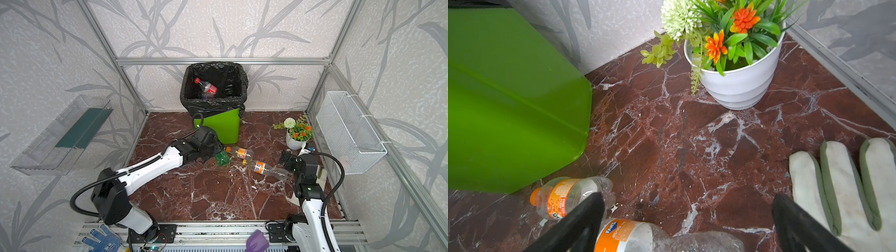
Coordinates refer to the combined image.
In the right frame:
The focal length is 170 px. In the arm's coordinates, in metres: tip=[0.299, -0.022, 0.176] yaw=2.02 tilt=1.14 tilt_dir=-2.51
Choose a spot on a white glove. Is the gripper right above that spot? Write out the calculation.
White glove: at (870, 187)
Spot straight below the gripper: (731, 221)
Gap right in the picture ≈ 0.150 m
Gap up in the picture ≈ 0.022 m
Picture right, in the arm's axes = (cos(yaw), sin(yaw)) = (cos(2.02), sin(2.02)) = (-0.434, 0.901)
Picture up, in the arm's axes = (-sin(yaw), cos(yaw)) = (-0.901, -0.434)
Move = gap right * picture right + gap up * picture up = 0.150 * (-0.434, 0.901) + 0.022 * (-0.901, -0.434) = (-0.085, 0.126) m
Goal = tip + move = (0.299, -0.022) + (-0.085, 0.126) = (0.214, 0.104) m
Length of the move = sqrt((-0.085)^2 + 0.126^2) = 0.152 m
Lined up (within 0.02 m)? 0.152 >= 0.02, so no
